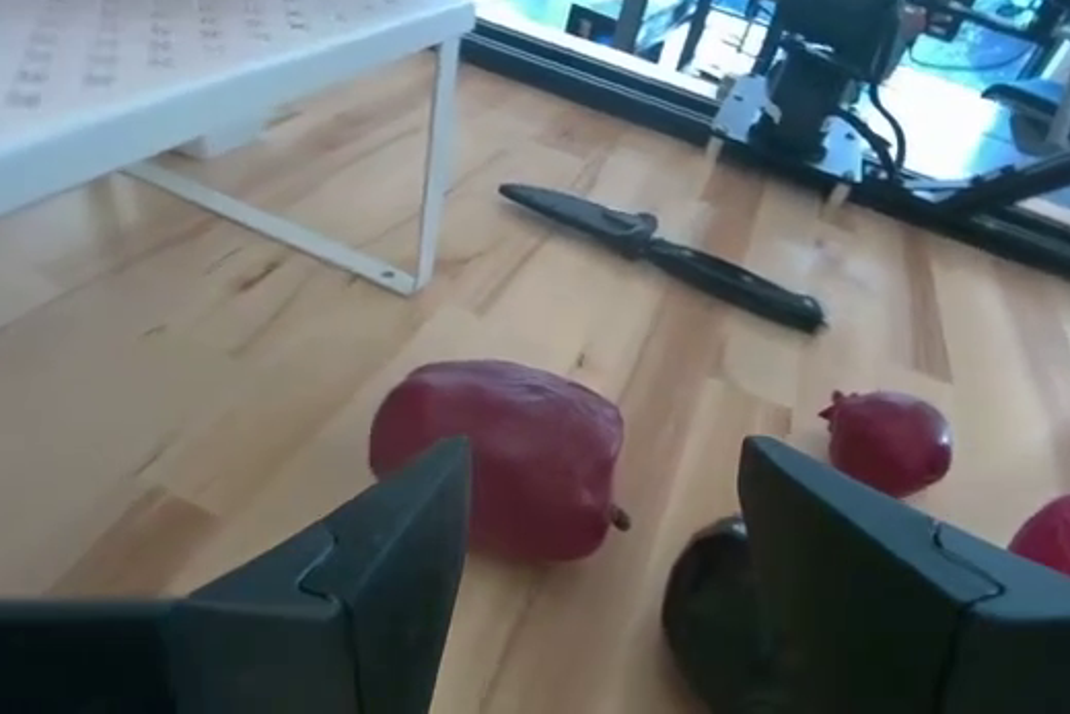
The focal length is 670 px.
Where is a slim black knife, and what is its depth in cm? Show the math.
Location: (618, 229)
Edge pixels: (526, 185), (824, 319)
Apparent size = √((824 − 526)² + (319 − 185)²) = 327 px
Real size ≈ 19.3 cm
Depth = focal length × real size / apparent size = 670 × 19.3 / 327 = 39.5 cm
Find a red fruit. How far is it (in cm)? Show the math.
Location: (540, 424)
Edge pixels: (481, 546), (528, 367)
Apparent size = √((528 − 481)² + (546 − 367)²) = 185 px
Real size ≈ 6.0 cm
Depth = focal length × real size / apparent size = 670 × 6.0 / 185 = 21.7 cm
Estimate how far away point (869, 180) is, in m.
0.536
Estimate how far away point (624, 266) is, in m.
0.389
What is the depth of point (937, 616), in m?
0.061
